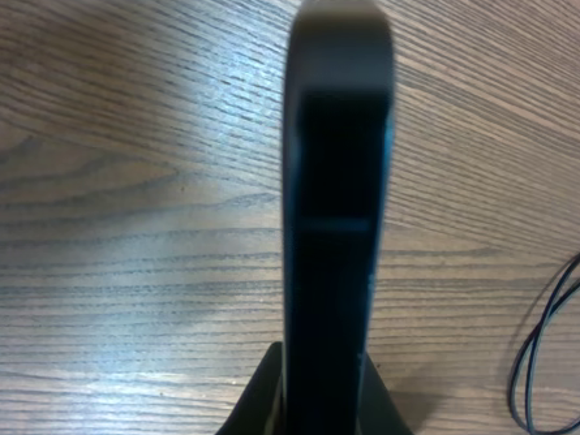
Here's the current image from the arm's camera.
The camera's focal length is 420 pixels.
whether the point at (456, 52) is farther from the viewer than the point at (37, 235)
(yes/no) Yes
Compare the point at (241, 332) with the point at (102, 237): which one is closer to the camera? The point at (102, 237)
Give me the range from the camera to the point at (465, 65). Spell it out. Ten inches
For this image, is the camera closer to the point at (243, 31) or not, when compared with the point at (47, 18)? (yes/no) No
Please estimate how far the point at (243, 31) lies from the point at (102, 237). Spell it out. Five inches
